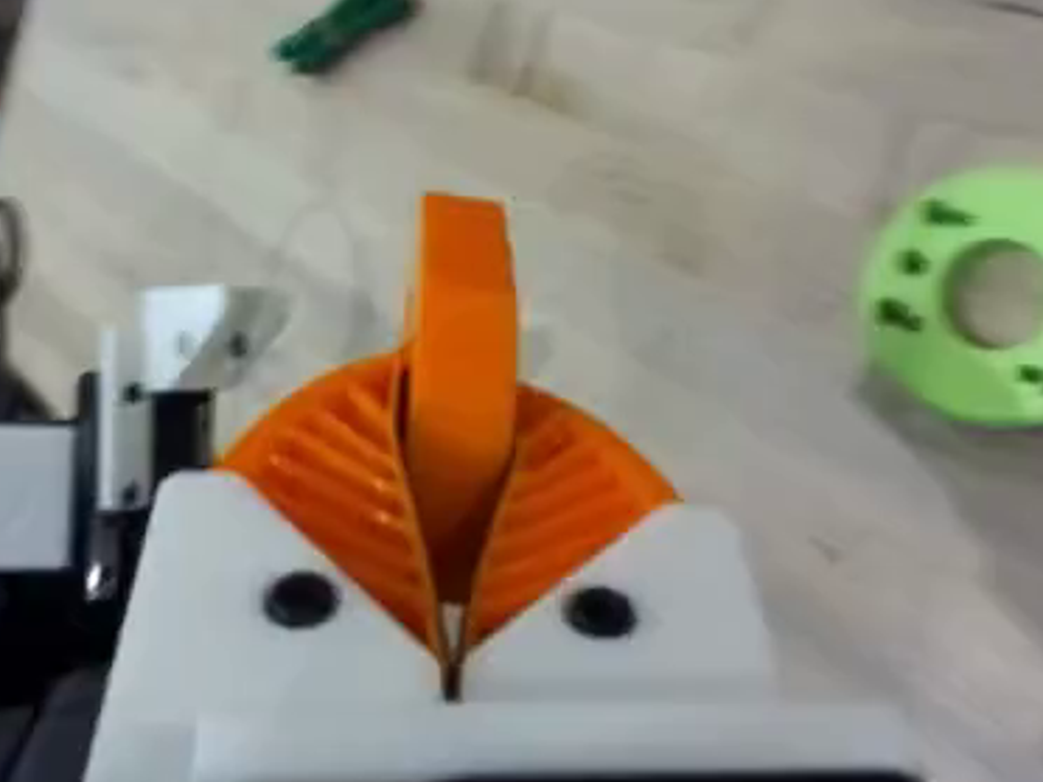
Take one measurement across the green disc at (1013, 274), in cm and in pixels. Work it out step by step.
Real size: about 8.9 cm
Edges: (1013, 166), (1013, 424)
Size in pixels = 424 - 166 = 258 px
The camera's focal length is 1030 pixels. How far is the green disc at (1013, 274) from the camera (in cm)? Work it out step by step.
Depth = focal length * real size / size in pixels = 1030 * 8.9 / 258 = 35.5 cm
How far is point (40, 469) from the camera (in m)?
0.399
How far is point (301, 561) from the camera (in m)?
0.146
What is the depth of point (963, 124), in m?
0.383
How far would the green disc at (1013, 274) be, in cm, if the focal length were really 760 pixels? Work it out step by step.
Depth = focal length * real size / size in pixels = 760 * 8.9 / 258 = 26.2 cm
